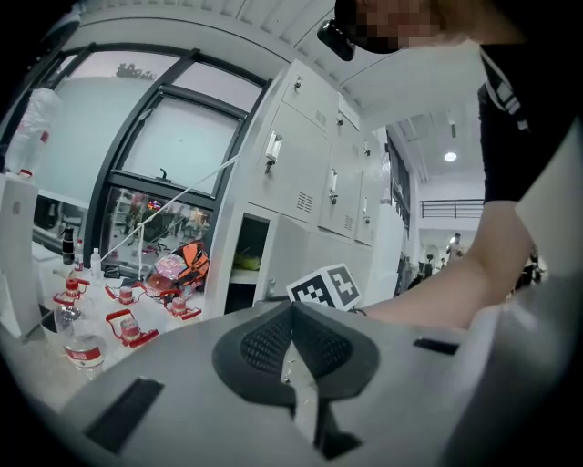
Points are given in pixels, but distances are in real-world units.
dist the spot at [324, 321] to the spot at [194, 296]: 40.3in.
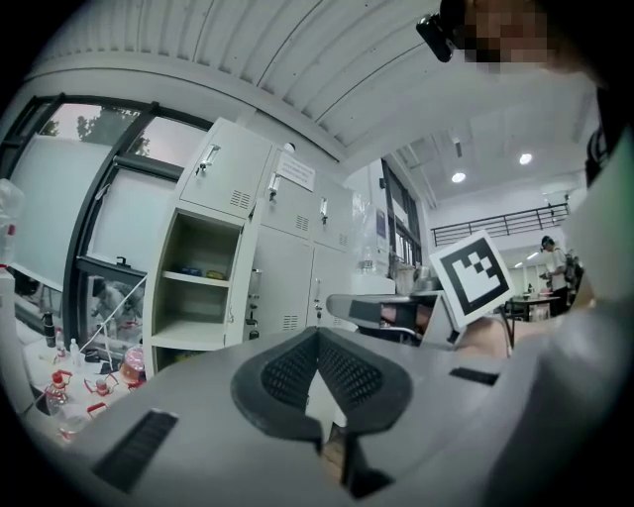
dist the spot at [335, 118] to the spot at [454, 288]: 77.2in.
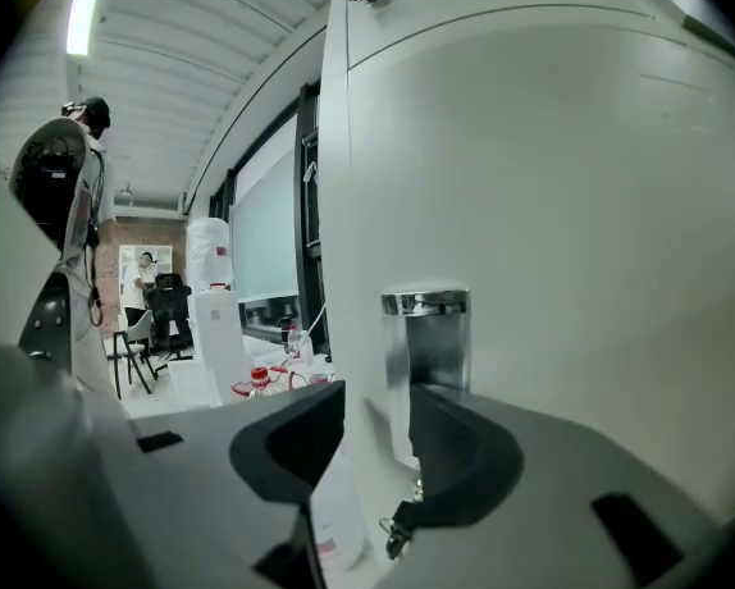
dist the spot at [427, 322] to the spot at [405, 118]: 4.9in.
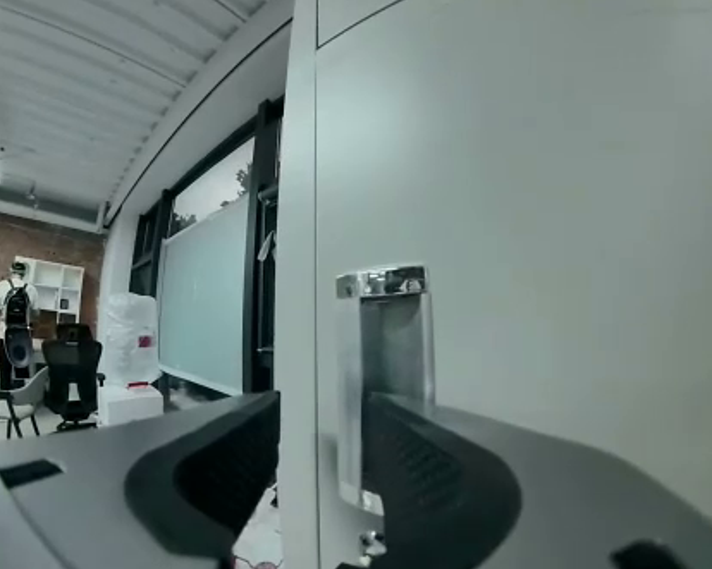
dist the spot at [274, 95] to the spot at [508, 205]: 72.2in.
